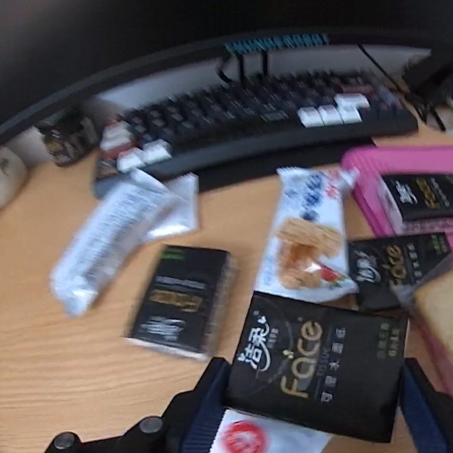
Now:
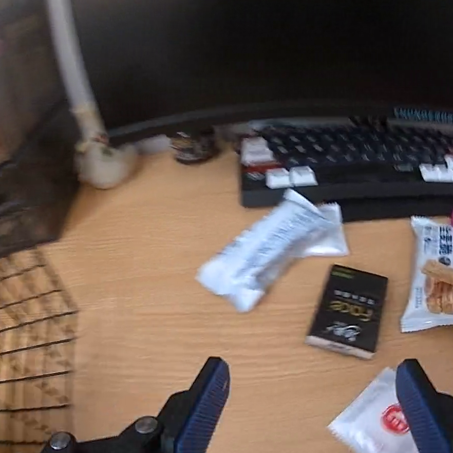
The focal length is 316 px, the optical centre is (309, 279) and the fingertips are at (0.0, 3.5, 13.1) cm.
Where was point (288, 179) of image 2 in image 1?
[139, 158]
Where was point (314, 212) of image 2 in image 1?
[152, 189]
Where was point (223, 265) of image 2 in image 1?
[62, 268]
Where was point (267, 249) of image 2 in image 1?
[96, 241]
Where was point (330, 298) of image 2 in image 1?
[152, 287]
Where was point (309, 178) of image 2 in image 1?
[162, 152]
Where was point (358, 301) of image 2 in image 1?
[184, 287]
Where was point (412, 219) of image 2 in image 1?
[280, 172]
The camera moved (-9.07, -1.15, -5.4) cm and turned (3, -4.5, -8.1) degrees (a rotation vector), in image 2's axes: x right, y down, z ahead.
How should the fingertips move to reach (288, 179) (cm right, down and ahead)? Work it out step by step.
Same point in image 1: (139, 158)
Lens distortion: too large to triangulate
Estimated depth: about 29.6 cm
Right of the camera: about -2.0 cm
Down from the camera: about -9.7 cm
From the fingertips = (right, down, depth) - fingertips = (-2.0, -9.7, 29.6) - (0.0, 3.5, 13.1) = (-2.0, -13.2, 16.5) cm
Between the fingers? no
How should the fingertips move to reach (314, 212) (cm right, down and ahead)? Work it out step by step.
Same point in image 1: (152, 189)
Lens distortion: too large to triangulate
Estimated depth: about 26.7 cm
Right of the camera = (x - centre x) * depth / focal length = (314 - 309) * 26.7 / 316 = 0.4 cm
Down from the camera = (y - centre y) * depth / focal length = (212 - 279) * 26.7 / 316 = -5.7 cm
From the fingertips = (right, down, depth) - fingertips = (0.4, -5.7, 26.7) - (0.0, 3.5, 13.1) = (0.4, -9.2, 13.6) cm
Between the fingers? no
